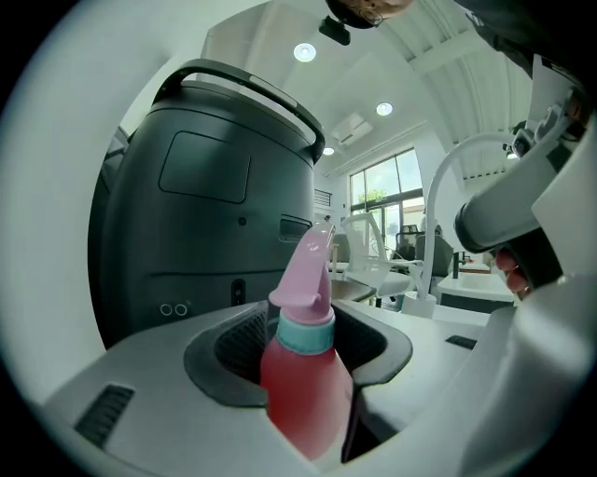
Q: Less than 10 m between the lens and the surface at (323,190)? Write 1 for yes and 0 for no.
A: 1
Q: Say whether the surface at (354,242) is located less than 3 m from the camera that shot this. Write 1 for yes and 0 for no.
A: 1
Q: Estimate how far from the lens the surface at (382,143) is. In m, please. Digits only.
A: 4.204
Q: How far from the camera would you say the surface at (208,171) is? In m, please. Digits only.
A: 0.220
Q: Now find how far the surface at (382,143) is from the surface at (241,266). In m, please. Digits only.
A: 6.157
Q: The surface at (208,171) from the surface at (237,181), distance? In m, please. Digits only.
A: 0.058
Q: Where along the depth axis is the surface at (237,181), counting from the camera? In m, please. Digits only.
A: 0.255
Q: How far from the camera would you say the surface at (245,268) is? In m, please. Digits only.
A: 0.271
